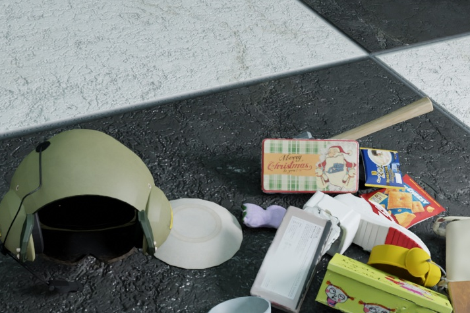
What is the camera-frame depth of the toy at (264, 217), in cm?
121.1
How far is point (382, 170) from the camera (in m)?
1.310
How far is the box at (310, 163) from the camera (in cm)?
127.2
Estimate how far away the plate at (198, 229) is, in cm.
115.0
